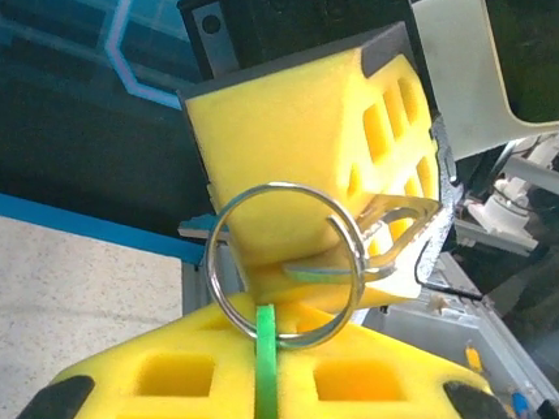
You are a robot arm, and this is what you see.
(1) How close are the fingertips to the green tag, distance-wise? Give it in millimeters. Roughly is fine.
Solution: Around 26 mm.
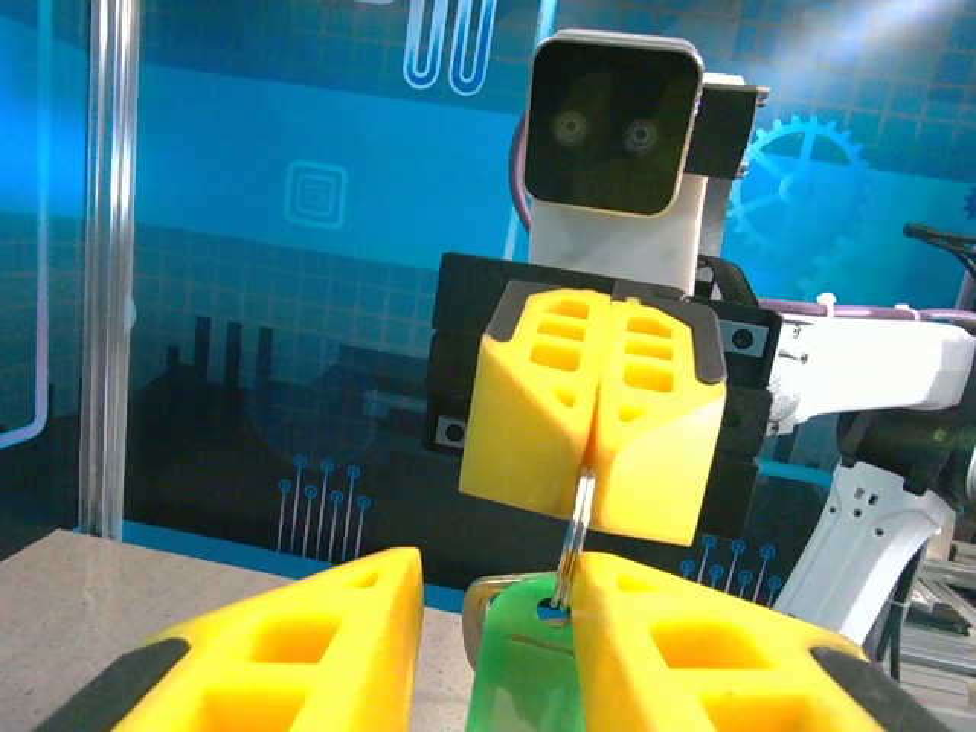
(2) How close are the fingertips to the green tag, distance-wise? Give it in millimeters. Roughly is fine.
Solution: Around 19 mm.
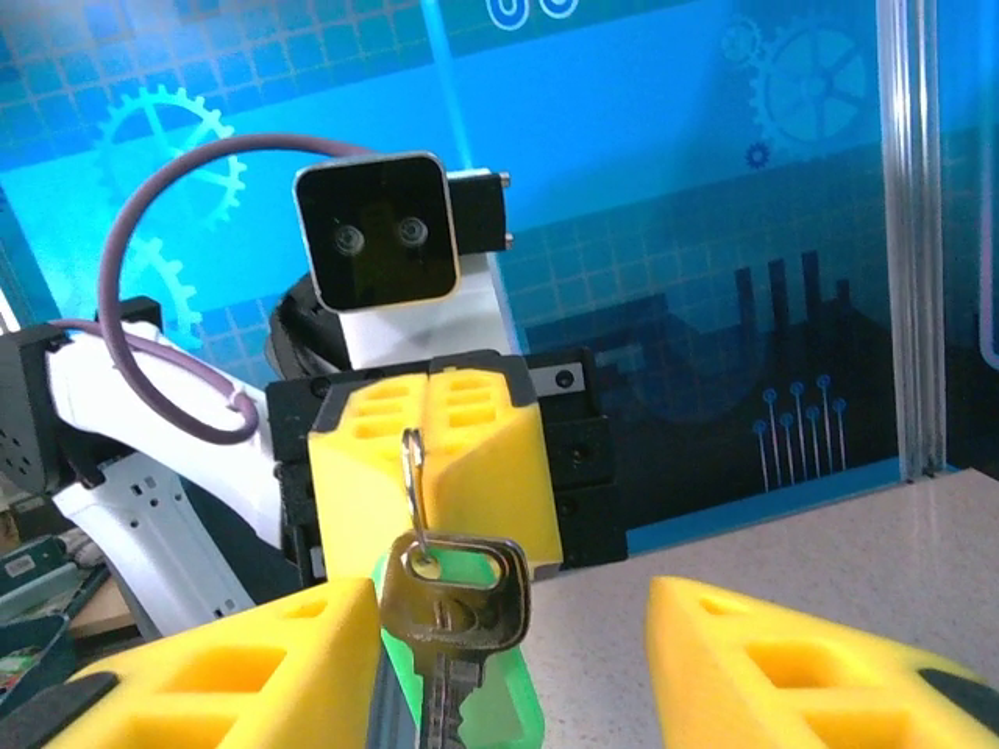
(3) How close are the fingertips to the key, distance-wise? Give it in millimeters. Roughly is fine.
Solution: Around 14 mm.
